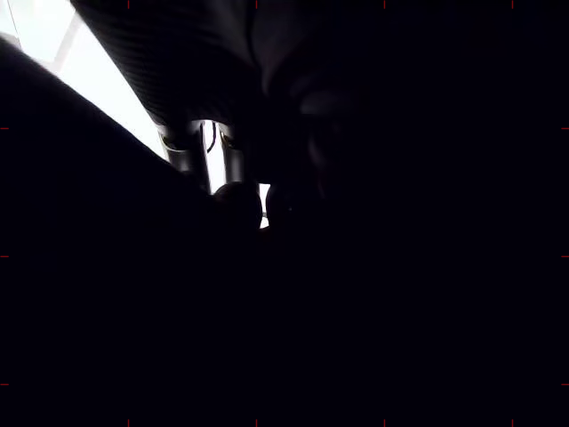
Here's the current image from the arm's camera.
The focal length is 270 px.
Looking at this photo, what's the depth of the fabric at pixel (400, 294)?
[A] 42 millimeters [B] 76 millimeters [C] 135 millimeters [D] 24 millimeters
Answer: B
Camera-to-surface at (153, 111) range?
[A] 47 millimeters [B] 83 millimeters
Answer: B
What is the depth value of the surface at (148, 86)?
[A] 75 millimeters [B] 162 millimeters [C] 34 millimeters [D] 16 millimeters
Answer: A
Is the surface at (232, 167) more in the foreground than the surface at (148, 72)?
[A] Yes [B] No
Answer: B
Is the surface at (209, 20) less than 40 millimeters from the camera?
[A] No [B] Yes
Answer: A
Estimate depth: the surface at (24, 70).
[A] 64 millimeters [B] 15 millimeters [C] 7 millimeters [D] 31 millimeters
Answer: A
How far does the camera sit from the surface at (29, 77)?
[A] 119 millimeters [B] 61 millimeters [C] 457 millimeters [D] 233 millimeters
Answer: B
